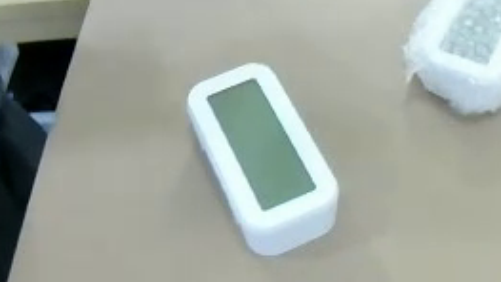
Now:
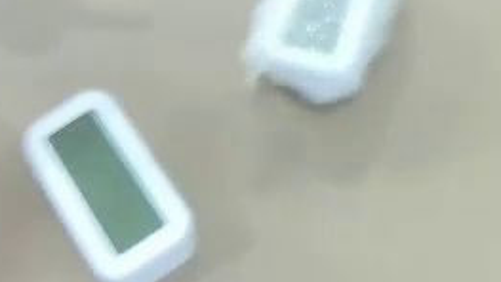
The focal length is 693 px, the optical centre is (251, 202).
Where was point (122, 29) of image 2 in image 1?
[285, 21]
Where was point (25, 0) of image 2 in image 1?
out of view
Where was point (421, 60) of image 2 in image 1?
out of view
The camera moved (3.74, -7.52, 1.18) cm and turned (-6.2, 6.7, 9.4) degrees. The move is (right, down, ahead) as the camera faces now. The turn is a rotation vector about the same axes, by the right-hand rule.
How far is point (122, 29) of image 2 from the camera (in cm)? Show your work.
Match in image 1: (285, 21)
Lens distortion: too large to triangulate
Depth ≈ 56.5 cm
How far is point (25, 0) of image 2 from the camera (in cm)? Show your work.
Match in image 1: out of view, so can't triangulate
Depth ≈ 58.5 cm
